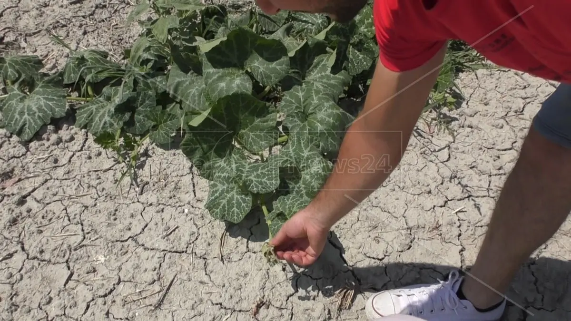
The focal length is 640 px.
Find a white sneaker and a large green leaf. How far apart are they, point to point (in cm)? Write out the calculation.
White sneaker: at (428, 303), depth ≈ 121.2 cm
Large green leaf: at (231, 131), depth ≈ 129.9 cm
Gap across the image ≈ 50.7 cm
Depth gap = 129.9 - 121.2 = 8.7 cm
Total distance = √(gap across the image² + depth gap²) = √(50.7² + 8.7²) = 51.4 cm
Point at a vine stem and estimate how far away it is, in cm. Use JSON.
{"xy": [265, 213], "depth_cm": 127.3}
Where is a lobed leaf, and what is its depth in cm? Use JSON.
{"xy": [246, 59], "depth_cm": 134.8}
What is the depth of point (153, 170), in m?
1.37
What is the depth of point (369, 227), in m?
1.32
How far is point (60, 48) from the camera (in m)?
1.51
